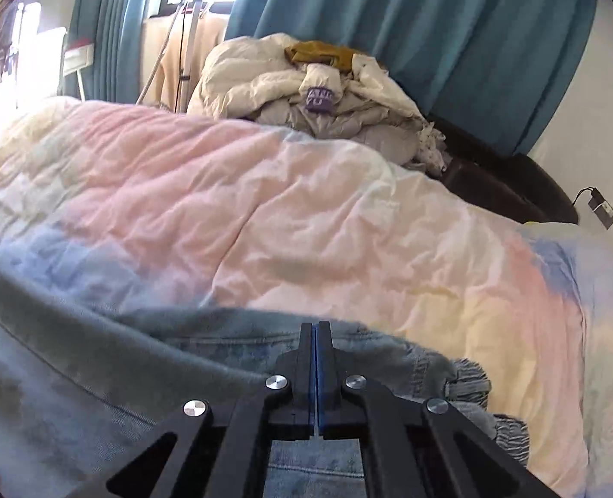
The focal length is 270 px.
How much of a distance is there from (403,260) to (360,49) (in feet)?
3.811

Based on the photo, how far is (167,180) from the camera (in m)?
0.279

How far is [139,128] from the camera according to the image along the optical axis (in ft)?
1.046

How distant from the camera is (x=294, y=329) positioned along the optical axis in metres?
0.171

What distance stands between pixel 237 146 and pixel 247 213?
123 millimetres

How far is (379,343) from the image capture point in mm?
181

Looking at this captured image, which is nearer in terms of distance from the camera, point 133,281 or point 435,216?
point 133,281

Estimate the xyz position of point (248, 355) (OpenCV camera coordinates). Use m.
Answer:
(-0.036, 0.066, 0.151)

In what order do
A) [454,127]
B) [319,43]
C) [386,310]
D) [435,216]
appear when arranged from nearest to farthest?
[386,310], [435,216], [319,43], [454,127]

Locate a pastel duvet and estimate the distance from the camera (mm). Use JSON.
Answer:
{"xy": [305, 212], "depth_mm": 291}

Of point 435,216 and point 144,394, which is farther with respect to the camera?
point 435,216

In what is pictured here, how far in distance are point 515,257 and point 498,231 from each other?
66 millimetres

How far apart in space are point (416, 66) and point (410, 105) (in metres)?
0.506

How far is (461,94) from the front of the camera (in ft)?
3.223

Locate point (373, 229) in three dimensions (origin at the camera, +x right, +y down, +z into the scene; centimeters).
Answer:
(7.8, -2.3, 30.5)

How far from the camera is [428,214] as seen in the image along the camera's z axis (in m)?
0.351

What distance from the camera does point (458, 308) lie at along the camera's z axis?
0.271m

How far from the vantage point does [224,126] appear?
0.364 metres
